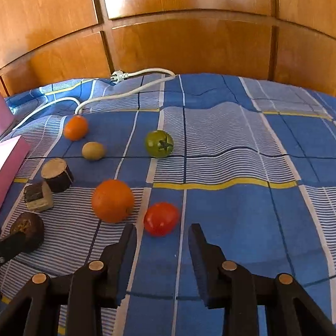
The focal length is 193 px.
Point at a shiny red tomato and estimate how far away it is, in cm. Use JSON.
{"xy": [161, 219], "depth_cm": 14.9}
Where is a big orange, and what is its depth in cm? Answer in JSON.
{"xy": [112, 201], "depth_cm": 15.7}
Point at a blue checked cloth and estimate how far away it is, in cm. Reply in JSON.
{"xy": [260, 152], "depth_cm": 21.2}
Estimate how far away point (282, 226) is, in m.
0.147
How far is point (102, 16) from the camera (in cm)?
30.8
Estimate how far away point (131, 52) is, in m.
0.375
